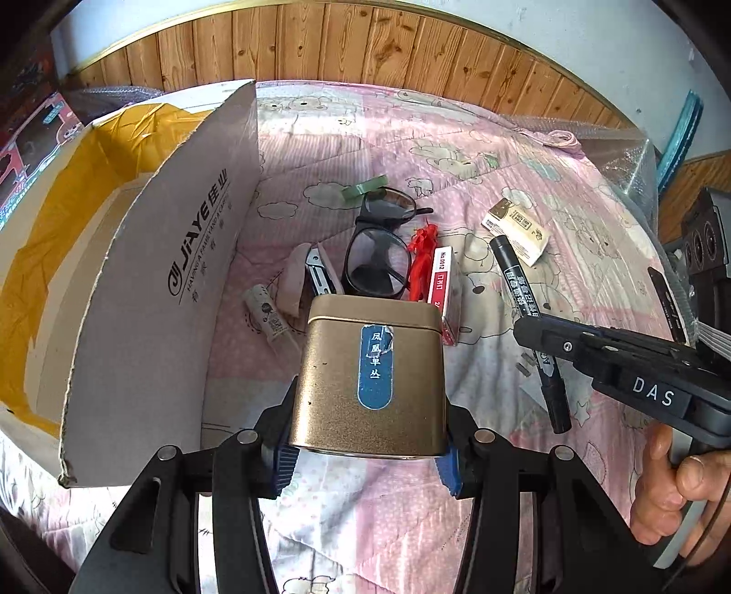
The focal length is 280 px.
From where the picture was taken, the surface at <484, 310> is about 23.1 centimeters away.
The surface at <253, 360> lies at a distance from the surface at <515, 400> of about 20.2 centimeters.
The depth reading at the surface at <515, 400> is 19.4 centimeters.
